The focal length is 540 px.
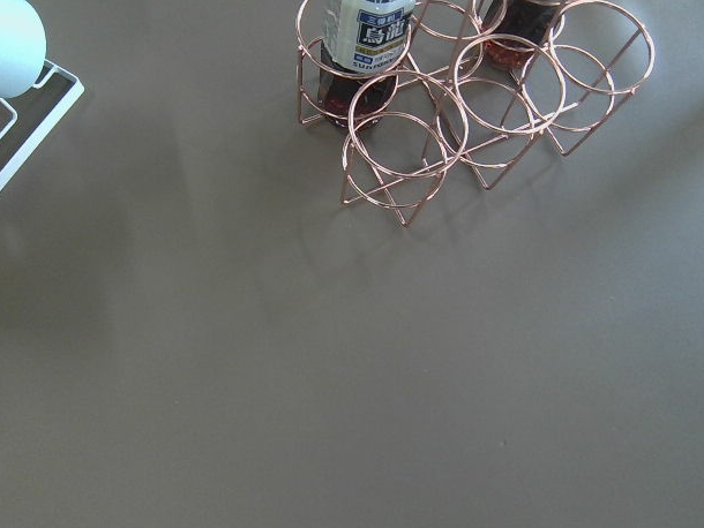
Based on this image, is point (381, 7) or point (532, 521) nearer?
point (381, 7)

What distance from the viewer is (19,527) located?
15.52 inches

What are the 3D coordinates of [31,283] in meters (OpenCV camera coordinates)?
(-0.263, 0.016, 0.443)

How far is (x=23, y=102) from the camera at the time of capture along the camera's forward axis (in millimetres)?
482

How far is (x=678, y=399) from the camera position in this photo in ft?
1.535

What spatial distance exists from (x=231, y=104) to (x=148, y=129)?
0.078 metres

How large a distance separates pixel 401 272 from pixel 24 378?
1.038ft

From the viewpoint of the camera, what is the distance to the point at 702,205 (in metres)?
0.523

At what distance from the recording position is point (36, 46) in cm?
38.9

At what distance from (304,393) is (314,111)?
0.856ft

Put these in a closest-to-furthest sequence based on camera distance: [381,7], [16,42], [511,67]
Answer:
[381,7]
[16,42]
[511,67]

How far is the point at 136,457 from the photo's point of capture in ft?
1.361

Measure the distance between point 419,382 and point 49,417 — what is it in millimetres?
295

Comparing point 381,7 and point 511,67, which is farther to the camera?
point 511,67

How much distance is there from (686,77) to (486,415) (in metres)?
0.419

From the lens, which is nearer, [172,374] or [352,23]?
[352,23]

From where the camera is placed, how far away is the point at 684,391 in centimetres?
47.1

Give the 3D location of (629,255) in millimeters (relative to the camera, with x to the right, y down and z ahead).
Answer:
(260, -8, 501)

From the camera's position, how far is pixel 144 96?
1.633ft

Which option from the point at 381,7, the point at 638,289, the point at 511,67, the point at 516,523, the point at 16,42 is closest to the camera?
the point at 381,7

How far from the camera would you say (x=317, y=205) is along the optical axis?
0.485 m

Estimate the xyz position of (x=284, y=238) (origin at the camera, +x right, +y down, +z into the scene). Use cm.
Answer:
(-5.9, -2.3, 47.4)

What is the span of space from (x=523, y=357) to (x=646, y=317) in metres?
0.126
